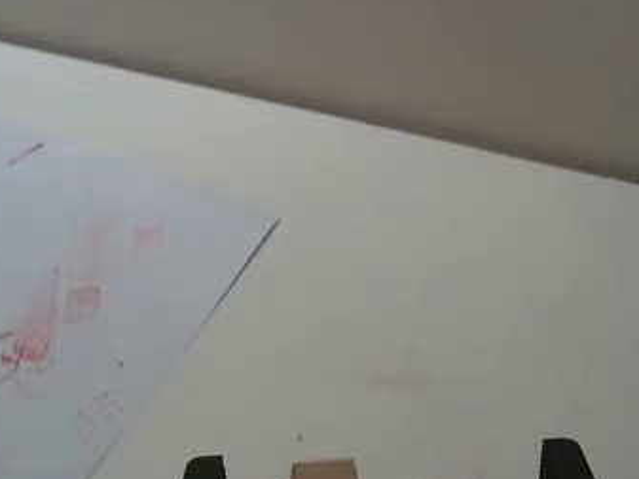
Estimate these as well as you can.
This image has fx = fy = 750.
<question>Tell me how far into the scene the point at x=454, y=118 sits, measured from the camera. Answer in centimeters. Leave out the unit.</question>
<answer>44.6</answer>
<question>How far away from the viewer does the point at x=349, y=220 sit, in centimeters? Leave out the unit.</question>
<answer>34.8</answer>
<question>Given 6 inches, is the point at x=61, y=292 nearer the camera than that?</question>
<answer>no</answer>
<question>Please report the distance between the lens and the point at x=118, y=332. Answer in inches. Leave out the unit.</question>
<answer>11.7</answer>
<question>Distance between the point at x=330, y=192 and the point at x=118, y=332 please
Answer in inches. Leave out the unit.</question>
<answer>4.8</answer>
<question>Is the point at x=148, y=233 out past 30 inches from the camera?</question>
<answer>no</answer>
